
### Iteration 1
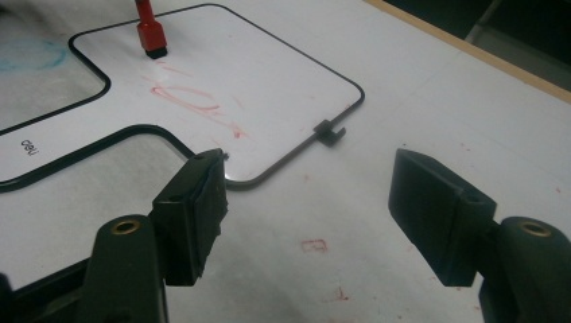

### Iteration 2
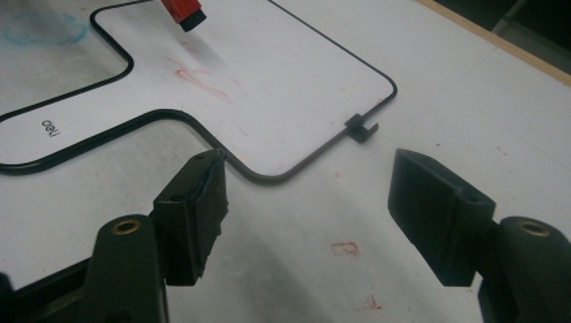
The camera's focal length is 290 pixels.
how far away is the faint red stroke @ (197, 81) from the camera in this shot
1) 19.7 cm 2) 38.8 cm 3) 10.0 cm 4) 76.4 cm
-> 1
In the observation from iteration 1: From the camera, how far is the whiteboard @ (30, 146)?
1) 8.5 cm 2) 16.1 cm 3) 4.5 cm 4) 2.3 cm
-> 2
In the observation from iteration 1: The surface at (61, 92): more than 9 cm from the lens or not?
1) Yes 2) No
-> 1
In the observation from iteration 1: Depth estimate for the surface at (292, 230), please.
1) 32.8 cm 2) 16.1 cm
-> 2
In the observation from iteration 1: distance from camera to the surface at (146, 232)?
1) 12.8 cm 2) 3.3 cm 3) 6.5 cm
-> 3
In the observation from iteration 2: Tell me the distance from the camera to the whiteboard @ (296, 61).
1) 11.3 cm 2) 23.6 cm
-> 2
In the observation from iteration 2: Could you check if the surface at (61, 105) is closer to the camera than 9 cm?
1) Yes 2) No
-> 2
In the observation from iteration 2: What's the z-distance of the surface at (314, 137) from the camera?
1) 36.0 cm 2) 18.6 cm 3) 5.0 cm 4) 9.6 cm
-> 2
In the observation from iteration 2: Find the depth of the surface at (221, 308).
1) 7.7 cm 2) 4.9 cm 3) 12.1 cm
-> 3
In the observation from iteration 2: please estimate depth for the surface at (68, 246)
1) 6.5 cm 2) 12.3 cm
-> 2
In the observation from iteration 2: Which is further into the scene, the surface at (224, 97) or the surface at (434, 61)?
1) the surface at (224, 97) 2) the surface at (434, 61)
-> 2
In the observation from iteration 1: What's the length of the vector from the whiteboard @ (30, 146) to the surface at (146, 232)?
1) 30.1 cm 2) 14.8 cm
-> 2
